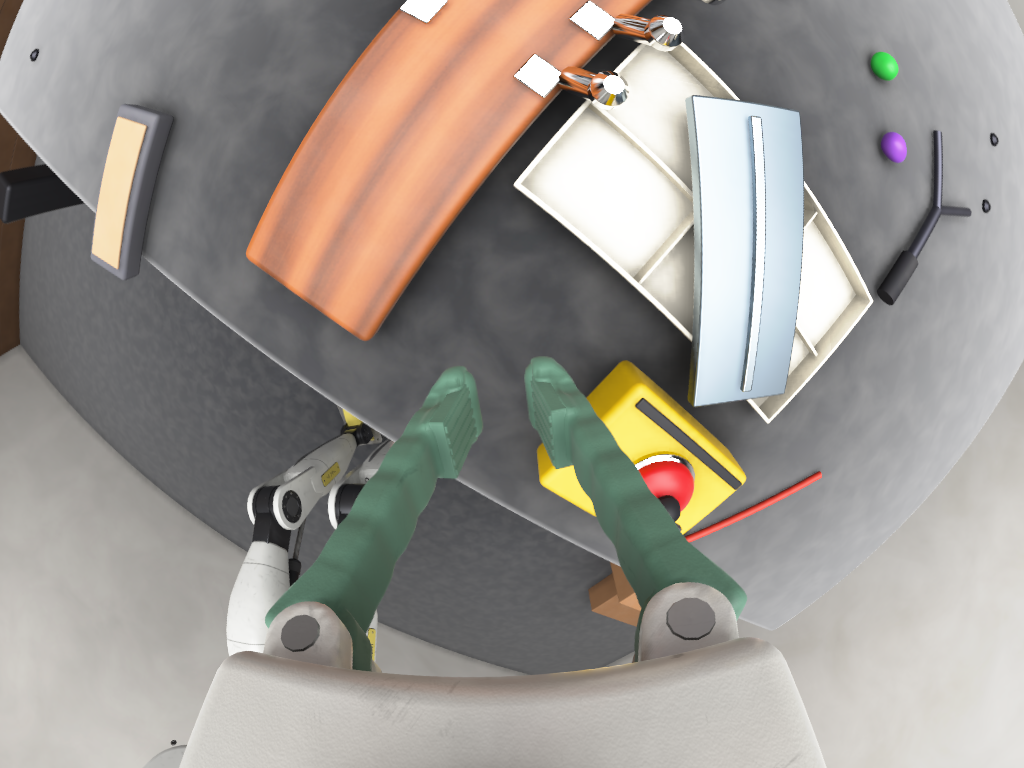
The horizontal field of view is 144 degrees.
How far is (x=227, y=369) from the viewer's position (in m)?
1.130

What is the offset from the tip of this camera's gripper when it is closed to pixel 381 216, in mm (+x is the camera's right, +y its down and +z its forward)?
(-72, -102, 37)

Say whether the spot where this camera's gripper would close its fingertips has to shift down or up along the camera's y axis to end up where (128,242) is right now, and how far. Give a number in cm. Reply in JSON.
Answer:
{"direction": "up", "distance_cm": 11.8}

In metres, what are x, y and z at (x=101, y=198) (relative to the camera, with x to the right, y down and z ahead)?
(-0.333, -0.151, 0.183)

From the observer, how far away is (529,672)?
2.033 metres

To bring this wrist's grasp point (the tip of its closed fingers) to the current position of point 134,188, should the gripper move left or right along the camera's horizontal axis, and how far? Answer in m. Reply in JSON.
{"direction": "left", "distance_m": 0.283}

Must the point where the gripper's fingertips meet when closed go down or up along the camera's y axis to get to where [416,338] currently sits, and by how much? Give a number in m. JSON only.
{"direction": "up", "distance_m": 0.036}

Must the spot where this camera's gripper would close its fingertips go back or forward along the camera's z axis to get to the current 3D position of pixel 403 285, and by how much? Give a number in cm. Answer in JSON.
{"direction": "forward", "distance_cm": 5.9}

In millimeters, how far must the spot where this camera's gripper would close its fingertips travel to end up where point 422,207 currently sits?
121

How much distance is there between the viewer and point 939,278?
23.7 cm

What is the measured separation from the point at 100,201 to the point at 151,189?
0.056 meters

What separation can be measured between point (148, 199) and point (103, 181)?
0.173 feet

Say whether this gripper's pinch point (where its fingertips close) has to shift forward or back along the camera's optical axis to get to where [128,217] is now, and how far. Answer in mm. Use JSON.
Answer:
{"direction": "forward", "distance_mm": 20}

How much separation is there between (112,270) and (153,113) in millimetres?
135

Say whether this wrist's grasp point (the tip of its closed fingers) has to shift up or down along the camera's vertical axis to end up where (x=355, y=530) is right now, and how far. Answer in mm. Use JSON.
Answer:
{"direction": "down", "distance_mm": 33}

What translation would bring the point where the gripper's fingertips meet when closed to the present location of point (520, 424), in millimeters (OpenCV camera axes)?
(10, 25, 126)

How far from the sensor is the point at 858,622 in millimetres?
1034

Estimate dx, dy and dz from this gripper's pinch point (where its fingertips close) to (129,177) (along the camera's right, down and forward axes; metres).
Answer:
(-0.285, -0.161, 0.004)

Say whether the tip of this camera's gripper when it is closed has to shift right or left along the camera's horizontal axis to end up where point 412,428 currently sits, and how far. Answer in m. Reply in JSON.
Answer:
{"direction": "left", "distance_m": 0.031}

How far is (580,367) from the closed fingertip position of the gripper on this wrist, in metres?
0.119
